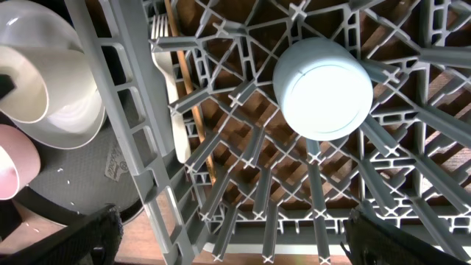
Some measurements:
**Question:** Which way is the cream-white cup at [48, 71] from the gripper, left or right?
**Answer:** left

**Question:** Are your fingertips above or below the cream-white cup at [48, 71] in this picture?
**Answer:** below

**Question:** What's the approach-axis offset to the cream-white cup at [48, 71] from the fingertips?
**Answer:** 160 millimeters

